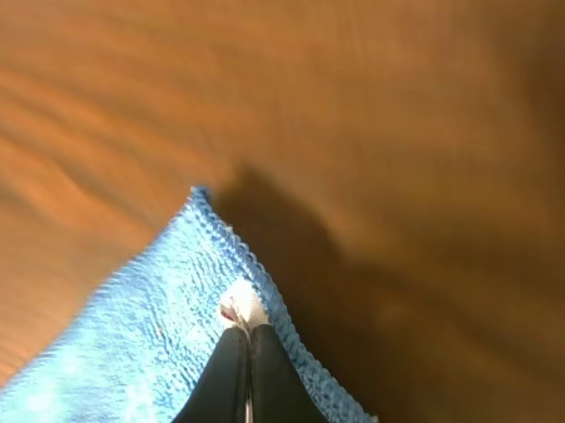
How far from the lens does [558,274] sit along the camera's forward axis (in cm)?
11.4

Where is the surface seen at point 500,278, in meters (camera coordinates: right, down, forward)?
(0.059, 0.018, 0.116)

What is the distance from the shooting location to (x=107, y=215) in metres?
0.133

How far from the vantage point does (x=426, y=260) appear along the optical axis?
11.9cm

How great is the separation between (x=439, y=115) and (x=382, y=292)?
0.178 ft

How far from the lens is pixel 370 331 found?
119 mm

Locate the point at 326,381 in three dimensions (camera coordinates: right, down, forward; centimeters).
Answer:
(1.2, 4.6, 11.2)

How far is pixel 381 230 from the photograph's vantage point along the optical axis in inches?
4.78

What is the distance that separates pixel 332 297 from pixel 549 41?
0.096 m

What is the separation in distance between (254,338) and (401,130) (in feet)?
0.249

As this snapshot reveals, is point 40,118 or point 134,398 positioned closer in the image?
point 134,398

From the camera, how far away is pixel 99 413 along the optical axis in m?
0.123

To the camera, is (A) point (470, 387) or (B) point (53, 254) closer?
(A) point (470, 387)

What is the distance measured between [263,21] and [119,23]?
54 mm

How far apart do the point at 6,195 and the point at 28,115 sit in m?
0.031

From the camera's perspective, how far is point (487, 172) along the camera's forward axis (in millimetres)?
120

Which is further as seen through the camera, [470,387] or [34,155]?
[34,155]

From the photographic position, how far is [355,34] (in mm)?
130

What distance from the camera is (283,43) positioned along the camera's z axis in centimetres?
13.3

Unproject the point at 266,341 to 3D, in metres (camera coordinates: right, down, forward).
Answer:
(-0.003, 0.027, 0.084)

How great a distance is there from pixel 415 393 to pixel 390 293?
0.090 feet
